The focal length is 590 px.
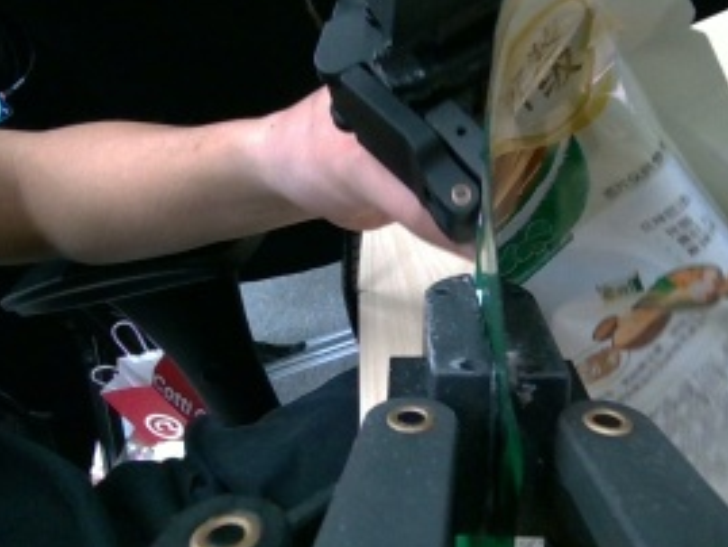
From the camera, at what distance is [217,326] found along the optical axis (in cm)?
46.8

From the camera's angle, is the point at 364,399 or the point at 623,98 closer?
the point at 623,98

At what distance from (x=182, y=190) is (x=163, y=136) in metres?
0.035

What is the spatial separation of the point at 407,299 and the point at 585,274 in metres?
0.243

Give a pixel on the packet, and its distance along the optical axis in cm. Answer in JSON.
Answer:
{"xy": [640, 280], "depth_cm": 12.3}

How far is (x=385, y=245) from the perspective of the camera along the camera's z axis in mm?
420

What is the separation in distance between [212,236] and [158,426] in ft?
3.292

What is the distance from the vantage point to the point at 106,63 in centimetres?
110.4

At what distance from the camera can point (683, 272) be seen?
0.414 ft

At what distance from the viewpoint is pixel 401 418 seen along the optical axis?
0.070 metres

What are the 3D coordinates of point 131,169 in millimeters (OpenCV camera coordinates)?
(-133, -60, 352)

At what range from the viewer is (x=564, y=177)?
0.379 feet

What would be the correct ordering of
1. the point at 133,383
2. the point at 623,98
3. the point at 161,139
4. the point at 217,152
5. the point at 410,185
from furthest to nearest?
the point at 133,383 → the point at 161,139 → the point at 217,152 → the point at 410,185 → the point at 623,98

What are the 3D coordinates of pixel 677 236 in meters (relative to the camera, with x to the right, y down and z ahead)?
(0.070, -0.008, 0.125)

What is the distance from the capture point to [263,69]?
3.414 ft

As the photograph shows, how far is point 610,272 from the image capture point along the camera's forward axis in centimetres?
12.2

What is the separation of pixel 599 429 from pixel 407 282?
309 millimetres

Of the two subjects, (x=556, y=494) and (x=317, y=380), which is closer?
(x=556, y=494)
